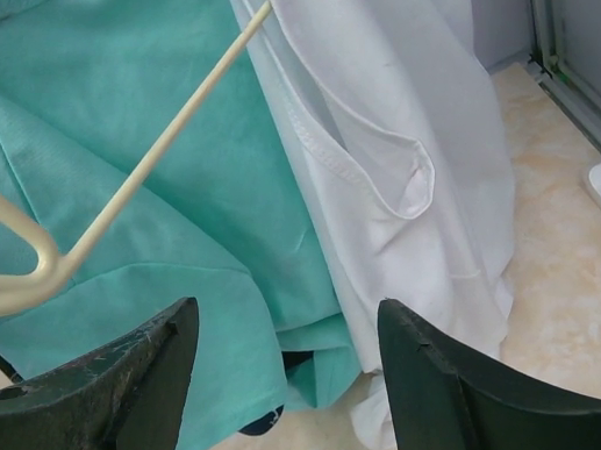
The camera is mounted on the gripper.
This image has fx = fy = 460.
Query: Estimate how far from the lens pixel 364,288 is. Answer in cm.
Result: 26.9 centimeters.
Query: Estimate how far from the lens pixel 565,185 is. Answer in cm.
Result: 47.2 centimeters.
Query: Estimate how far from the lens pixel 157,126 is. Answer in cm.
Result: 24.3 centimeters.
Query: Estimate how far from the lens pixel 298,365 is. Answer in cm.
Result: 41.9 centimeters.
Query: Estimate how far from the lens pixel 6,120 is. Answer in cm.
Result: 19.2 centimeters.
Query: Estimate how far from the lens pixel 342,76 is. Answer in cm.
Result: 22.9 centimeters.
